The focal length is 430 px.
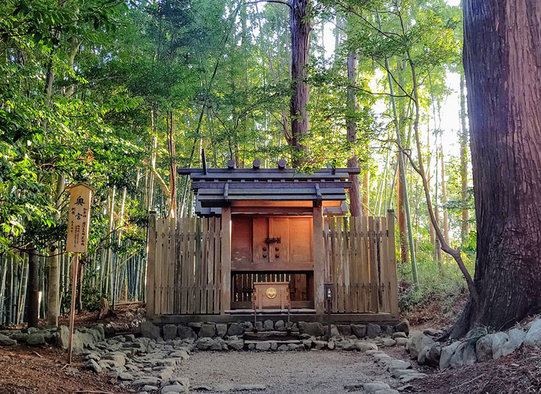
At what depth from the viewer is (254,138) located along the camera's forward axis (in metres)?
14.8

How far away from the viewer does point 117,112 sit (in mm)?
9000

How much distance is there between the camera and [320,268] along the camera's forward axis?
25.7ft

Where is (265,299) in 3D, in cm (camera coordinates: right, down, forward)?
(-9, 186, 777)

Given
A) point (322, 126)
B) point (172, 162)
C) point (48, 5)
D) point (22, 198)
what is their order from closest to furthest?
point (48, 5) → point (22, 198) → point (322, 126) → point (172, 162)

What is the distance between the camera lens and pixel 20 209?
14.4 feet

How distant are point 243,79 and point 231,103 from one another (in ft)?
17.6

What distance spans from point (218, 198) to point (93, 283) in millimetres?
4745

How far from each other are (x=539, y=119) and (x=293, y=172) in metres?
4.91

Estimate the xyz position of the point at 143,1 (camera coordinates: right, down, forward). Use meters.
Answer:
(-3.58, -5.53, 12.20)

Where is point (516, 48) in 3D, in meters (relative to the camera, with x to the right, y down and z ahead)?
(2.53, -1.52, 4.43)

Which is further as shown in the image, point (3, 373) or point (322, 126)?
point (322, 126)

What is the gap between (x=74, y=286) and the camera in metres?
5.26

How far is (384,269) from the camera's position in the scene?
7.72 metres

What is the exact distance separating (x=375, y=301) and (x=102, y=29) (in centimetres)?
687

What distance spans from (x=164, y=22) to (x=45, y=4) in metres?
9.10

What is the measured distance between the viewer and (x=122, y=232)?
35.3 ft

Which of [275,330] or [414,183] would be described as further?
[414,183]

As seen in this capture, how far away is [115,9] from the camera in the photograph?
408 centimetres

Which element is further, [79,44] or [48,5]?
[79,44]

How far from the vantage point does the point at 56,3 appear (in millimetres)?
5336

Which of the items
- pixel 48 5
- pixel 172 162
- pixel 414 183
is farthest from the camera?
pixel 414 183

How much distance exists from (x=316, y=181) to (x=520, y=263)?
183 inches
